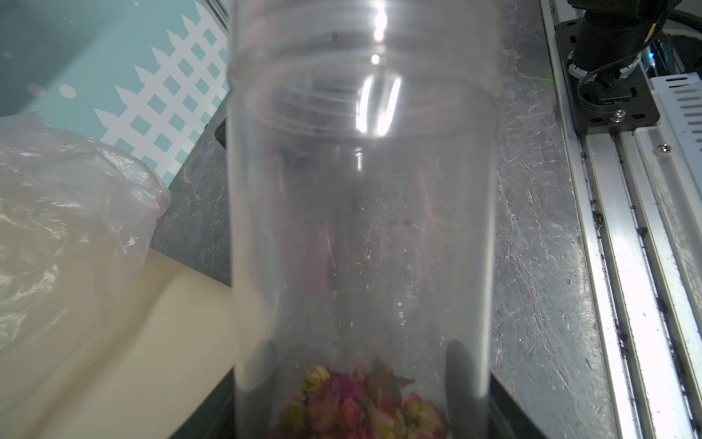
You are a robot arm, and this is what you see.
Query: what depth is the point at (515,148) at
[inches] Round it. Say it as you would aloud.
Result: twelve inches
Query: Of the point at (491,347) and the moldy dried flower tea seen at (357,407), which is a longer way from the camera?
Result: the point at (491,347)
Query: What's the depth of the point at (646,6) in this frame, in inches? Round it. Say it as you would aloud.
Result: nine inches
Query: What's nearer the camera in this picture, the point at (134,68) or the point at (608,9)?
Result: the point at (608,9)
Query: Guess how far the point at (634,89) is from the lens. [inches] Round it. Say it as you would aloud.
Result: eleven inches
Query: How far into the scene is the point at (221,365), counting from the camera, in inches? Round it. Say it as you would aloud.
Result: ten inches
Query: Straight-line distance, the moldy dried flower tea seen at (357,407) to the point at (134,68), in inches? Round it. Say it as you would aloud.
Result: thirty inches
